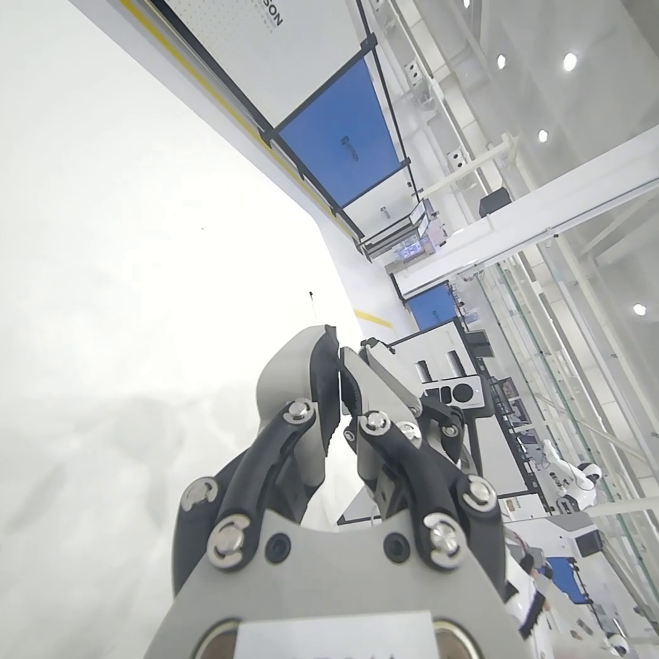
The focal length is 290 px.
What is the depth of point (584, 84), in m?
2.507
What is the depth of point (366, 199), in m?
3.501
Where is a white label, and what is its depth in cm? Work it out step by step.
Position in the image: (387, 634)
Edge pixels: (238, 635), (434, 635)
Size in the image = 434 − 238 = 196 px
Actual size ≈ 3.2 cm
Depth = focal length × actual size / size in the image = 290 × 3.2 / 196 = 4.7 cm
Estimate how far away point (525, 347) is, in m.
4.433
